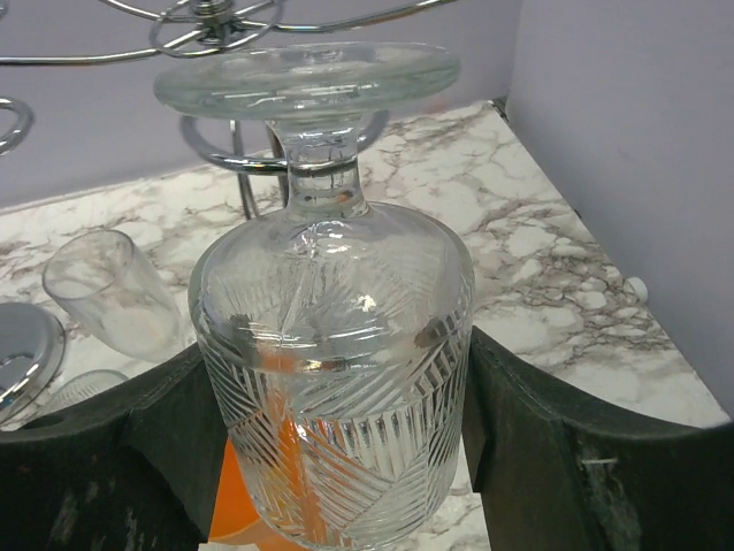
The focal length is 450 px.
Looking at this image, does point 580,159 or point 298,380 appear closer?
point 298,380

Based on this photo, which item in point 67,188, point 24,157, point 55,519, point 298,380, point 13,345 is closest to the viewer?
point 55,519

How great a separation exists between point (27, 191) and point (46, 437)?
730mm

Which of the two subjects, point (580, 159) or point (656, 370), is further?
point (580, 159)

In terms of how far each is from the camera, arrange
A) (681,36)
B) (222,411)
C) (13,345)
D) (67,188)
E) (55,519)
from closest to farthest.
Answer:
1. (55,519)
2. (222,411)
3. (681,36)
4. (13,345)
5. (67,188)

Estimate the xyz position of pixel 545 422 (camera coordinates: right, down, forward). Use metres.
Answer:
(0.030, 0.025, 0.076)

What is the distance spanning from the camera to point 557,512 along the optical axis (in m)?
0.072

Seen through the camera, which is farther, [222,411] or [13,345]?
[13,345]

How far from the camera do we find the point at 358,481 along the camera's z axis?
10.9cm

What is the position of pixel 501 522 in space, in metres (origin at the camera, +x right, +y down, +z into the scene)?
(0.032, 0.060, 0.107)

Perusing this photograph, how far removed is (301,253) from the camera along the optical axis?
0.099 meters

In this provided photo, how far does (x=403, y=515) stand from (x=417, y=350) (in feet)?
0.177

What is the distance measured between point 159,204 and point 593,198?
0.562 m

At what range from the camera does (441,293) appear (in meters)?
0.101

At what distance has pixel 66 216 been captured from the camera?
2.010 feet

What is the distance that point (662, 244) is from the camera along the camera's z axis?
1.486 ft

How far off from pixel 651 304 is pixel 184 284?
0.522 m

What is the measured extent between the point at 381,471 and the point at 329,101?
84mm

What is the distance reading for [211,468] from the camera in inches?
4.54

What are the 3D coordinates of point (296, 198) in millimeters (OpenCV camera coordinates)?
(-16, -17, 100)

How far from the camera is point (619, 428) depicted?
0.219ft

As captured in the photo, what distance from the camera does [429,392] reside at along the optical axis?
0.340 ft

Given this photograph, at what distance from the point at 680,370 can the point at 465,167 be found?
33.9 cm
